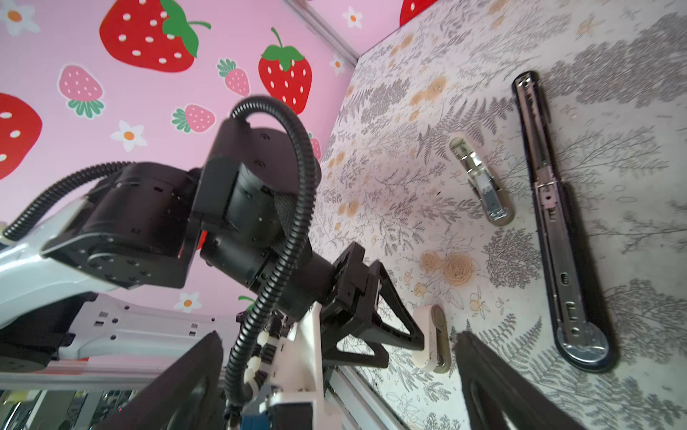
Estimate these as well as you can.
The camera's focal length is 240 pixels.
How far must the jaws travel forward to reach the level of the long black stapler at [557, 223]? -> The long black stapler at [557, 223] is 122 mm ahead.
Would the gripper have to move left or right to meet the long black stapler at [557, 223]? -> Right, judging by the image.
